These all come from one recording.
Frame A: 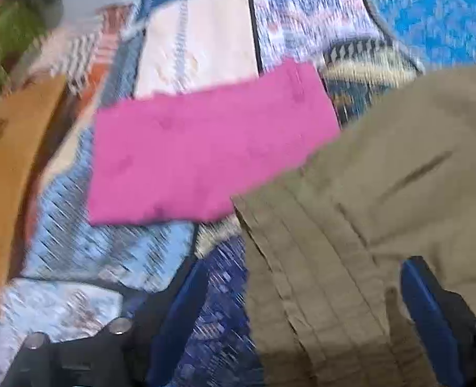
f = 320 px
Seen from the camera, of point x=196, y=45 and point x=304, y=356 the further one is point x=196, y=45.
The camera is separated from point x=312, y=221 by 178 mm.
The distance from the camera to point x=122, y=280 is 251 mm.
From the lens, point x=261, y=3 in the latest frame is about 397 mm away.
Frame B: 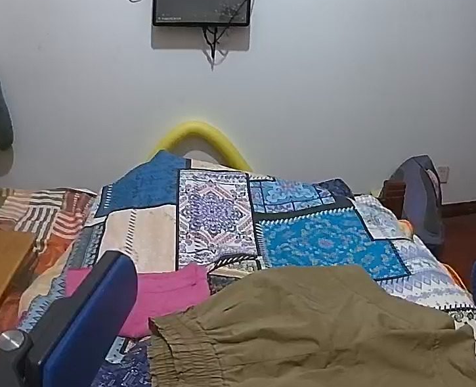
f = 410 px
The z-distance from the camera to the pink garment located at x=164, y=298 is 666 mm.
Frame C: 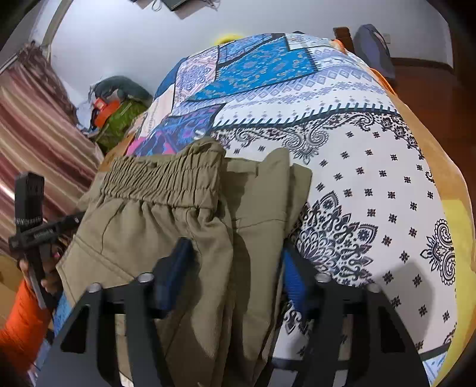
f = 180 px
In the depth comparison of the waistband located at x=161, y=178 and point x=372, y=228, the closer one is point x=372, y=228.
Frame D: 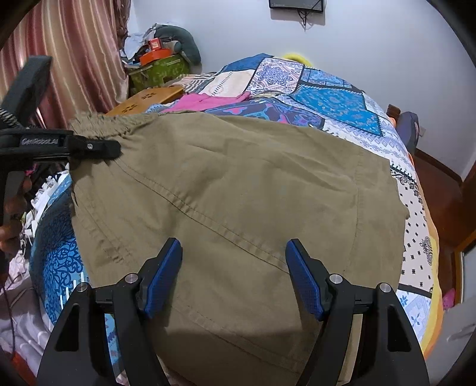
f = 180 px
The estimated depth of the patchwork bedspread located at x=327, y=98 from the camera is 403 mm.
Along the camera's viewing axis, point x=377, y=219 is 134 mm out.
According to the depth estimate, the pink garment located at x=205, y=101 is 523 mm from the camera.
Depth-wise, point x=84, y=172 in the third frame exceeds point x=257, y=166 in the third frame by 1195 mm.
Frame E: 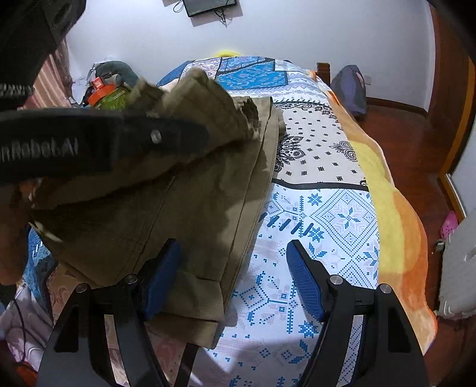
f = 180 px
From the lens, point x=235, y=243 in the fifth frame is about 124 mm away.
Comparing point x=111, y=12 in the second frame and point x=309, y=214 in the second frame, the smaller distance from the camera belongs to point x=309, y=214 in the second frame.
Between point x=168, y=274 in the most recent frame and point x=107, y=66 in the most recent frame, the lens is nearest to point x=168, y=274 in the most recent frame.
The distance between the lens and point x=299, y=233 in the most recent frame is 138 mm.
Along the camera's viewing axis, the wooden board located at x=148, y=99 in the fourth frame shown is 708 mm out.
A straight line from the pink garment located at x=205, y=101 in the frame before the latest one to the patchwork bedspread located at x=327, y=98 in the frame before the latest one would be 368 mm long.
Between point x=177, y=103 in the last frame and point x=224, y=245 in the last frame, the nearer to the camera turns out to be point x=177, y=103 in the last frame.
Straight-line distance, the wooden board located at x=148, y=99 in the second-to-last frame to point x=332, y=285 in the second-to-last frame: 920 mm.
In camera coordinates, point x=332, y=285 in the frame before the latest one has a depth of 64 mm.
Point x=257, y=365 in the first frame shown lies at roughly 151 mm from the camera.
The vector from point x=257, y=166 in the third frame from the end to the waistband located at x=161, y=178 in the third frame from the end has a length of 85 mm.
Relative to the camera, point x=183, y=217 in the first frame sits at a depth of 289 mm.
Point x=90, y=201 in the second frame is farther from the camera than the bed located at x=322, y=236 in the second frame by 353 mm.
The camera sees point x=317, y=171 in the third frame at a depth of 140 mm.
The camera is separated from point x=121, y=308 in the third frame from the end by 59 mm.
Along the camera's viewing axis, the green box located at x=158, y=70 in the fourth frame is 1179 mm out.
